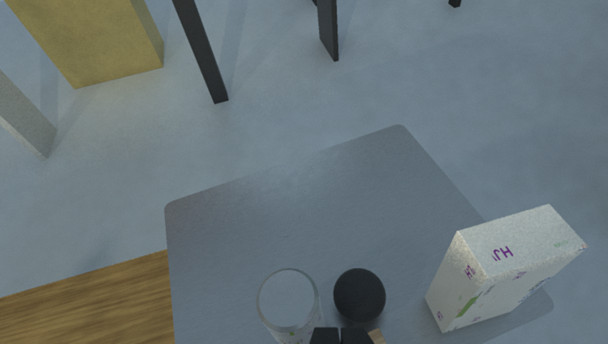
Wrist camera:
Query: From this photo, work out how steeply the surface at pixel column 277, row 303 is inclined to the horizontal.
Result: 0°
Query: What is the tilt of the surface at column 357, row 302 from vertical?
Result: 55°
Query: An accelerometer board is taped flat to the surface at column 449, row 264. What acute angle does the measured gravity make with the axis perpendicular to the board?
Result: 90°
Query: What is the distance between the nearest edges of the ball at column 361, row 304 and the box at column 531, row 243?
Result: 55 millimeters
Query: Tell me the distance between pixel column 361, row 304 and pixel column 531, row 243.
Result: 190 millimeters
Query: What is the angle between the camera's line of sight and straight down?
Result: 40°
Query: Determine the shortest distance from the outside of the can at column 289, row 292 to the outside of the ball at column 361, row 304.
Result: 18 millimeters
